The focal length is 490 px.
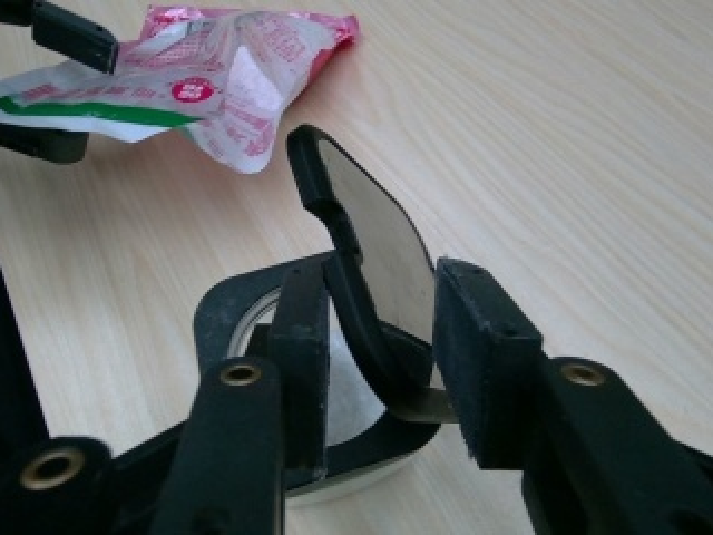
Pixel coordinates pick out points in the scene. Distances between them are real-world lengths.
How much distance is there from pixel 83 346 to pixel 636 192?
0.324 metres

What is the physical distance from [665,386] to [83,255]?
1.024ft

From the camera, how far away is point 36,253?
26.8cm

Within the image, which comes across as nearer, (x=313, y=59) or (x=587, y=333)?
(x=587, y=333)

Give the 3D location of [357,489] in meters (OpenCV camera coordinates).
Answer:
(0.000, 0.098, 0.213)

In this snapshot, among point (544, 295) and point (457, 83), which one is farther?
point (457, 83)

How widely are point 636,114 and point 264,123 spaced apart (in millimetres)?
249

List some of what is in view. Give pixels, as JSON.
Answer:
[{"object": "bag", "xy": [206, 67]}]

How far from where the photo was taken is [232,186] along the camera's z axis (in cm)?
29.2

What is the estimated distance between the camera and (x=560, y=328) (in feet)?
0.825

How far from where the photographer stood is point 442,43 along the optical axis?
1.179ft

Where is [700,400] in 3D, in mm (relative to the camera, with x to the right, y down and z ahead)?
(165, 64, 235)

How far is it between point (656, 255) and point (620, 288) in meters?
0.033

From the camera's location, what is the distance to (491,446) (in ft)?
0.260

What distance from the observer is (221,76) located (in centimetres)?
25.2

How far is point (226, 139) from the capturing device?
235 mm

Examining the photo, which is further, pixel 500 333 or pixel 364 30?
pixel 364 30

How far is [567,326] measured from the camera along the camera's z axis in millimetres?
252
